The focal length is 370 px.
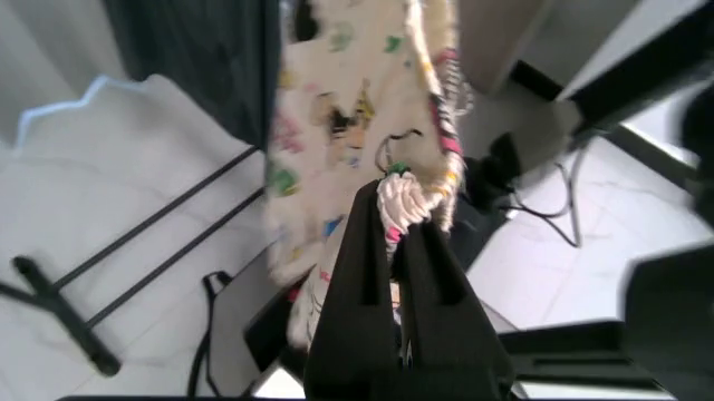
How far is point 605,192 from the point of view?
1.386m

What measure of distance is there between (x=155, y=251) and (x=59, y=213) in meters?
0.300

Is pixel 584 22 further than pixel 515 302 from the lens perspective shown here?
Yes

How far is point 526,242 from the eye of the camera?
3.956 feet

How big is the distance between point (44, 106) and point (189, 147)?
46.4cm

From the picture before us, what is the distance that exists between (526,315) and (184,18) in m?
1.147

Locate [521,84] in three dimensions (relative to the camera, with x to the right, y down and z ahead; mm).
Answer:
(783, -564, 1679)

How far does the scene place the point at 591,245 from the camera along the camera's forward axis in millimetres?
1256

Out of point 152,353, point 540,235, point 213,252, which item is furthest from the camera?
point 540,235

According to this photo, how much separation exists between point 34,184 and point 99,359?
579mm

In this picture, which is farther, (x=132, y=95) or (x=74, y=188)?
(x=132, y=95)

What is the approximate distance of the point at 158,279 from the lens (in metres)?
0.975

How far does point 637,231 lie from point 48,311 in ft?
6.046

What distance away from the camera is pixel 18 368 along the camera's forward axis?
0.832 meters

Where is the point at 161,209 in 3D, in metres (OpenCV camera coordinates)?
(-0.575, 0.018, 1.069)

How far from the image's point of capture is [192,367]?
0.885m

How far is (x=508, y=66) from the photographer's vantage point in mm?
1471

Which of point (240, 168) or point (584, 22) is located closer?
point (240, 168)

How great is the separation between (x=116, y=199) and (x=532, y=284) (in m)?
1.302

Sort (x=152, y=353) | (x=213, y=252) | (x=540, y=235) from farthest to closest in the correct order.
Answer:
(x=540, y=235), (x=213, y=252), (x=152, y=353)

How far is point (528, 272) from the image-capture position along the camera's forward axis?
3.790 ft

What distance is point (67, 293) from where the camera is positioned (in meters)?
0.920

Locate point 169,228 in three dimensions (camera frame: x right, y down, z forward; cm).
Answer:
(-54.0, 7.3, 104.6)
